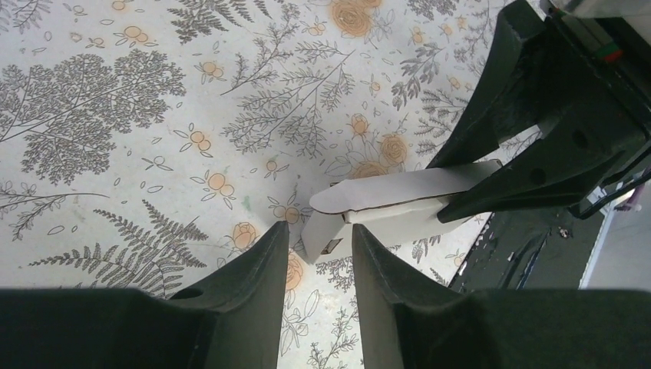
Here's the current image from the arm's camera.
Say whether the white cardboard paper box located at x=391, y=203 is less than 10 cm from the pincer tips.
Answer: yes
